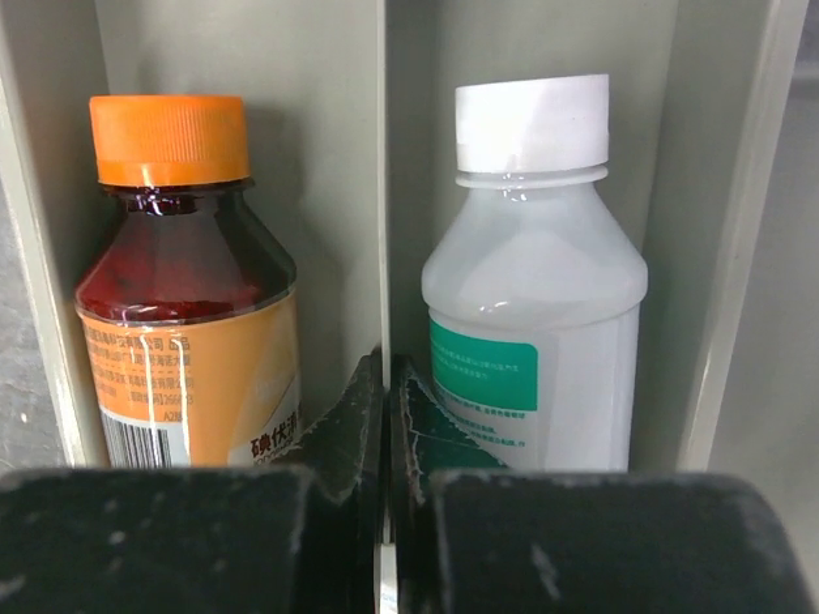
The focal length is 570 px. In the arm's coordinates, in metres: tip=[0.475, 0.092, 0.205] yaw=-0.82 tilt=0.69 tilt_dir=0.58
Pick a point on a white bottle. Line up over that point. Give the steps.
White bottle: pixel (533, 284)
Spot straight below the gripper: (348, 264)
Gap right in the picture: about 0.023 m
Gap up in the picture: about 0.028 m (as if seen from straight overhead; perspective puts the point's pixel below the landing spot)
Picture right, in the arm's axes = (cos(yaw), sin(yaw)) = (cos(-0.82), sin(-0.82)) = (0.682, -0.731)
Picture up, in the arm's axes = (-sin(yaw), cos(yaw)) = (0.731, 0.682)
Move = gap right * picture right + gap up * picture up = 0.023 * (0.682, -0.731) + 0.028 * (0.731, 0.682) = (0.036, 0.002) m
New position = tip + move = (0.475, 0.092) + (0.036, 0.002) = (0.511, 0.094) m
Distance to move = sqrt(0.036^2 + 0.002^2) = 0.036 m
Lined up already (within 0.02 m)? 0.036 >= 0.02, so no
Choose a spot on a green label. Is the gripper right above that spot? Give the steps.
Green label: pixel (483, 369)
Spot straight below the gripper: (348, 264)
Gap right in the picture: about 0.015 m
Gap up in the picture: about 0.009 m (as if seen from straight overhead; perspective puts the point's pixel below the landing spot)
Picture right, in the arm's axes = (cos(yaw), sin(yaw)) = (cos(-0.82), sin(-0.82)) = (0.682, -0.731)
Picture up, in the arm's axes = (-sin(yaw), cos(yaw)) = (0.731, 0.682)
Move = gap right * picture right + gap up * picture up = 0.015 * (0.682, -0.731) + 0.009 * (0.731, 0.682) = (0.017, -0.005) m
New position = tip + move = (0.475, 0.092) + (0.017, -0.005) = (0.492, 0.087) m
Distance to move = sqrt(0.017^2 + (-0.005)^2) = 0.018 m
Lined up (within 0.02 m)? 0.018 < 0.02, so yes
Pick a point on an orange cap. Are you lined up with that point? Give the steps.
Orange cap: pixel (167, 137)
Spot straight below the gripper: (348, 264)
Gap right in the picture: about -0.045 m
Gap up in the picture: about 0.056 m
Picture right, in the arm's axes = (cos(yaw), sin(yaw)) = (cos(-0.82), sin(-0.82)) = (0.682, -0.731)
Picture up, in the arm's axes = (-sin(yaw), cos(yaw)) = (0.731, 0.682)
Move = gap right * picture right + gap up * picture up = -0.045 * (0.682, -0.731) + 0.056 * (0.731, 0.682) = (0.010, 0.071) m
New position = tip + move = (0.475, 0.092) + (0.010, 0.071) = (0.485, 0.163) m
Distance to move = sqrt(0.010^2 + 0.071^2) = 0.072 m
Lined up (within 0.02 m)? 0.072 >= 0.02, so no
